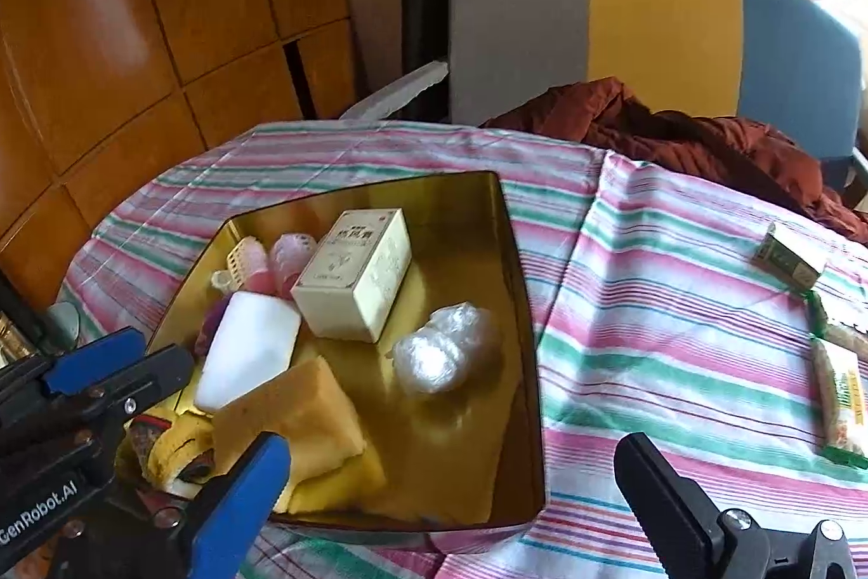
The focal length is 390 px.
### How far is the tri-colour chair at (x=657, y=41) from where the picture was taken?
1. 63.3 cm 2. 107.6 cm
1

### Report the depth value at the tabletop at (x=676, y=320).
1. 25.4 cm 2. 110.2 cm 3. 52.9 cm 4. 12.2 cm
1

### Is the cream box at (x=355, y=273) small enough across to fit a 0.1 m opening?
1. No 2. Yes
2

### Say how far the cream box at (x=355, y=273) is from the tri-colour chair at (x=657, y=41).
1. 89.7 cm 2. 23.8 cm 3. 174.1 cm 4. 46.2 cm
1

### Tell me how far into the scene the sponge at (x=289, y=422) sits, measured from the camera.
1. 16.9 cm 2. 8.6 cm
1

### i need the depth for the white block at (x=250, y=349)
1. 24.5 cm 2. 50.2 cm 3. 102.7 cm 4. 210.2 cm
1

